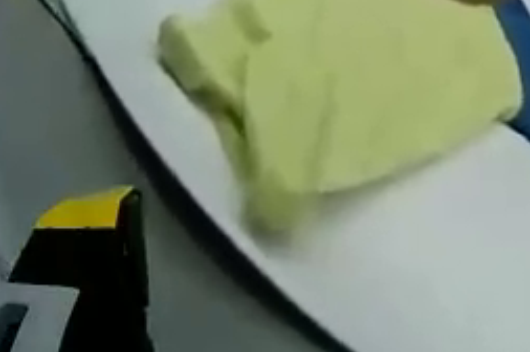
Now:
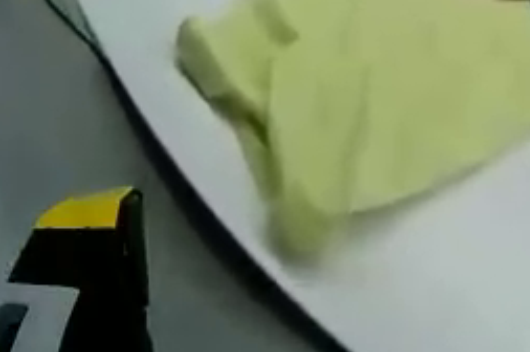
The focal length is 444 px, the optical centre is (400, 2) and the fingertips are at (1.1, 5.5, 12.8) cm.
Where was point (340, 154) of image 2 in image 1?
[310, 144]
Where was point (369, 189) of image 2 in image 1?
[337, 174]
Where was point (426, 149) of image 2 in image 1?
[391, 141]
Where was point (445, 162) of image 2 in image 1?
[408, 151]
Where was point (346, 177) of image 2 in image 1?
[316, 164]
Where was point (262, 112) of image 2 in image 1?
[239, 105]
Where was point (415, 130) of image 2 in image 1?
[380, 122]
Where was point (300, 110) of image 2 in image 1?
[274, 103]
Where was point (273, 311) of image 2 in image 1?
[246, 286]
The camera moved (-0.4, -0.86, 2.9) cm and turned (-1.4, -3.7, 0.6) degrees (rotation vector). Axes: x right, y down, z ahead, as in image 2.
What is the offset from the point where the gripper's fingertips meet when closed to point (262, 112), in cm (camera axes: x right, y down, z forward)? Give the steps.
In image 1: (239, 105)
Lens distortion: too large to triangulate
Depth ≈ 33.2 cm
Right of the camera ≈ -10.9 cm
Down from the camera ≈ 8.7 cm
From the fingertips = (right, down, depth) - fingertips = (-10.9, 8.7, 33.2) - (1.1, 5.5, 12.8) = (-12.0, 3.2, 20.4) cm
Is that point where the fingertips would close? no
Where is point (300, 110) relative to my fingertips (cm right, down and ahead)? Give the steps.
In image 1: (274, 103)
Lens distortion: small
With the camera's turn undone = (274, 103) rotated by (1.4, 3.7, -0.6) degrees = (306, 91)
Parallax in y = 91 - 110 = -19 px
Pixels from centre = 91 - 2 = 89 px
Depth = (focal length * move down - pixels from centre * move ahead) / parallax = (444 * (-0.86) - 89 * 2.9) / (-19) = (-381.84 - 258.1) / (-19) = -639.94 / (-19) = 33.7 cm
Right of the camera ≈ -7.9 cm
Down from the camera ≈ 8.5 cm
From the fingertips = (right, down, depth) - fingertips = (-7.9, 8.5, 33.7) - (1.1, 5.5, 12.8) = (-9.0, 3.0, 20.9) cm
Is that point where the fingertips would close? no
